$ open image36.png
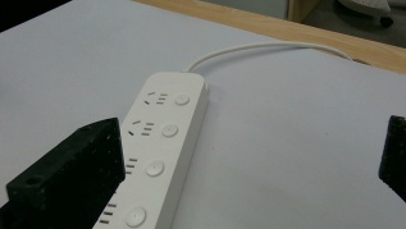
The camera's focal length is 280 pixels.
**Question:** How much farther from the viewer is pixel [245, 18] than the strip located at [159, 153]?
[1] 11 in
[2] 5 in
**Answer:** [1]

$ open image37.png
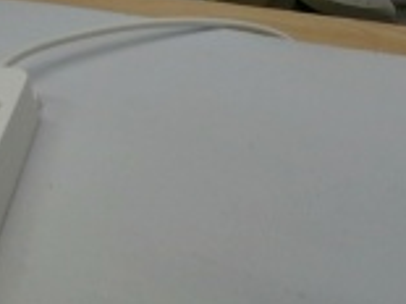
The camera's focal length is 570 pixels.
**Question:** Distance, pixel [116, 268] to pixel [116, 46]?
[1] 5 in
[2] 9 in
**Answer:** [2]

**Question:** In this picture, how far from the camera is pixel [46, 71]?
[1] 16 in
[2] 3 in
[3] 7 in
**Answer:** [1]

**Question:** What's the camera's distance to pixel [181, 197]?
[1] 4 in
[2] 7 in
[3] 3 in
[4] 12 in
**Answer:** [4]

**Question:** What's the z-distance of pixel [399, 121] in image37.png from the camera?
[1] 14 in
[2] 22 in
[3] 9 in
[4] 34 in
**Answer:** [1]

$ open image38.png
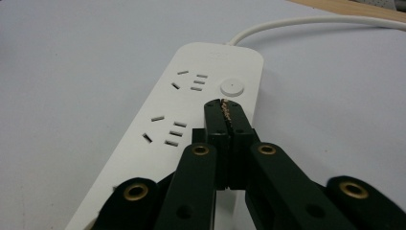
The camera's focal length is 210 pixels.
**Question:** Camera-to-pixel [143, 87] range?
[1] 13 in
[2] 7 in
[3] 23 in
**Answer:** [2]

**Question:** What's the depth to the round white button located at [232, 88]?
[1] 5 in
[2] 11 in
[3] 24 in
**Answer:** [1]

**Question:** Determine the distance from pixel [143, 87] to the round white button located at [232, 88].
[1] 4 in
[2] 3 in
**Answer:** [1]

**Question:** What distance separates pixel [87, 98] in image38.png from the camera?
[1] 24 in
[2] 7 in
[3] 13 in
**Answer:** [2]

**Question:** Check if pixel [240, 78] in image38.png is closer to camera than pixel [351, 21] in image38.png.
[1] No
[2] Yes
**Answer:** [2]

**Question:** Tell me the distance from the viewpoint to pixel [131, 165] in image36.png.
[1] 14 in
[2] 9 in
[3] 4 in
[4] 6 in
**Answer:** [2]

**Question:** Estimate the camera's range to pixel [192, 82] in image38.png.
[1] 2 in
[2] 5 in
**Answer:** [2]

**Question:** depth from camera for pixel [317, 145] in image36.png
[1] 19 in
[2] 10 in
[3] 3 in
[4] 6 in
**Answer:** [2]

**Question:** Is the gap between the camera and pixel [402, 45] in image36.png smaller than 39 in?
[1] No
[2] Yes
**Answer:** [1]

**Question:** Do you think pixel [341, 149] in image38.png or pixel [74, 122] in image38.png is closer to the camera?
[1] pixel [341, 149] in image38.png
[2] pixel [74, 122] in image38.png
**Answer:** [1]

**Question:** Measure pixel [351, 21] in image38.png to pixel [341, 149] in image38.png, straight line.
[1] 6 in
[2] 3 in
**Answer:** [1]

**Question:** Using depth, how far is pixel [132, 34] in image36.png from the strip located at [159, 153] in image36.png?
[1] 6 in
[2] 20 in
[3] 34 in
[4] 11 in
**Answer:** [4]

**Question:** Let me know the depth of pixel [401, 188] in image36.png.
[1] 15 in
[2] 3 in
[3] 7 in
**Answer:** [2]

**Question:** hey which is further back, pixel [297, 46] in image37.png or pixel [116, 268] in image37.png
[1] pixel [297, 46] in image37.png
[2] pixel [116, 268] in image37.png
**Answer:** [1]

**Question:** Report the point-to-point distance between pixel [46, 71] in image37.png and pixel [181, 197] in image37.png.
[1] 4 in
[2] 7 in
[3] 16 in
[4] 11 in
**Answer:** [2]

